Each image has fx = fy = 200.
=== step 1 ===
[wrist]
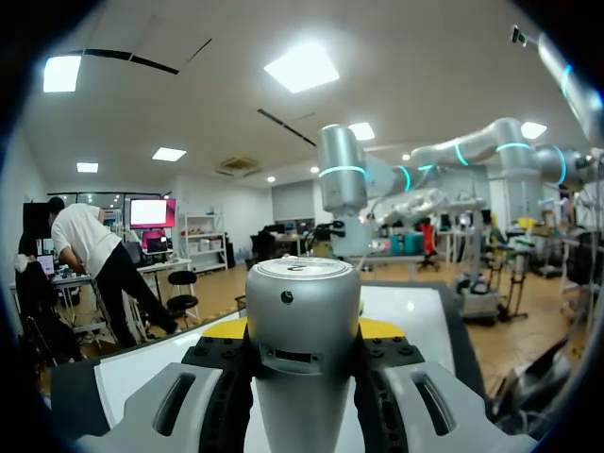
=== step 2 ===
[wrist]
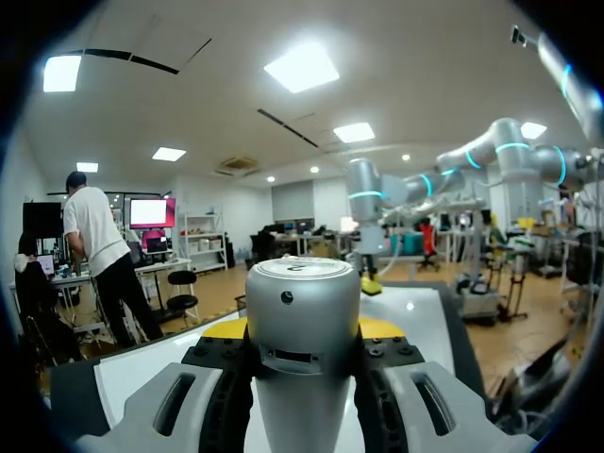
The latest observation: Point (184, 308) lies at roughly 142.7 centimeters from the camera.
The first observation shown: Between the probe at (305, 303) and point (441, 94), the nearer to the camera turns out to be the probe at (305, 303).
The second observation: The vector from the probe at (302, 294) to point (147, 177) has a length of 582.7 centimeters.
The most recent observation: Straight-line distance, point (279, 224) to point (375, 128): 403.0 centimeters.
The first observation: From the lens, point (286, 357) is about 7.0 centimeters away.
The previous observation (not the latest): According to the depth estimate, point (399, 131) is 296.1 centimeters from the camera.
